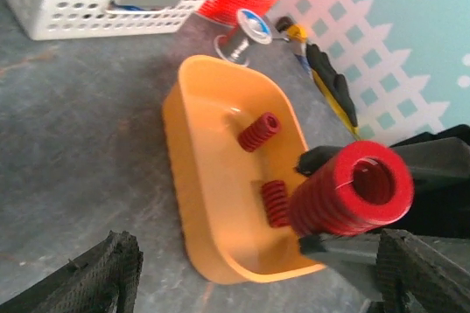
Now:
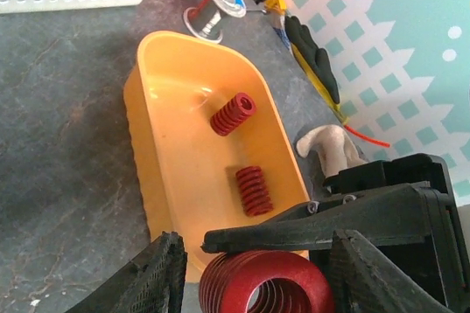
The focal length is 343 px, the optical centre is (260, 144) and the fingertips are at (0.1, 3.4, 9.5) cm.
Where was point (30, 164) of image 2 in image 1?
[83, 169]
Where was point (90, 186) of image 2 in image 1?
[133, 191]
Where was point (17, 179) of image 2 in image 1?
[73, 181]
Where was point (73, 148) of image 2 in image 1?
[119, 156]
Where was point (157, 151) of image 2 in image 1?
[196, 162]
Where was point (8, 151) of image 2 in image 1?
[66, 157]
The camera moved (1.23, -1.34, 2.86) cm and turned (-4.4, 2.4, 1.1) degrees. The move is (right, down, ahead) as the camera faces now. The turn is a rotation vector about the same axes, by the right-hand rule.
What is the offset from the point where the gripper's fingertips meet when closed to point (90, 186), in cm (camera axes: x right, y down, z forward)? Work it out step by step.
Match in image 1: (133, 191)
Lens distortion: small
With the camera's turn undone = (133, 191) rotated by (4.4, -2.4, -1.1) degrees = (118, 168)
Parallax in x = 118 - 90 = 28 px
Pixels from centre = 118 - 260 = -142 px
Depth = (focal length * move right - pixels from centre * move ahead) / parallax = (343 * 1.23 - (-142) * 2.86) / 28 = (421.89 - (-406.12)) / 28 = 828.01 / 28 = 29.6 cm
Right of the camera: about -14.9 cm
Down from the camera: about 3.7 cm
Offset = (right, down, depth) - fingertips = (-14.9, 3.7, 29.6) - (0.1, 3.4, 9.5) = (-15.0, 0.3, 20.1) cm
Would the fingertips close on that exact spot? no
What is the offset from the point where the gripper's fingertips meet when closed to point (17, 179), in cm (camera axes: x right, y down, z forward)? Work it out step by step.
Match in image 1: (73, 181)
Lens distortion: small
With the camera's turn undone = (73, 181) rotated by (4.4, -2.4, -1.1) degrees = (56, 159)
Parallax in x = 56 - 17 = 39 px
Pixels from centre = 56 - 260 = -204 px
Depth = (focal length * move right - pixels from centre * move ahead) / parallax = (343 * 1.23 - (-204) * 2.86) / 39 = (421.89 - (-583.44)) / 39 = 1005.33 / 39 = 25.8 cm
Right of the camera: about -18.5 cm
Down from the camera: about 2.7 cm
Offset = (right, down, depth) - fingertips = (-18.5, 2.7, 25.8) - (0.1, 3.4, 9.5) = (-18.6, -0.7, 16.3) cm
Would the fingertips close on that exact spot? no
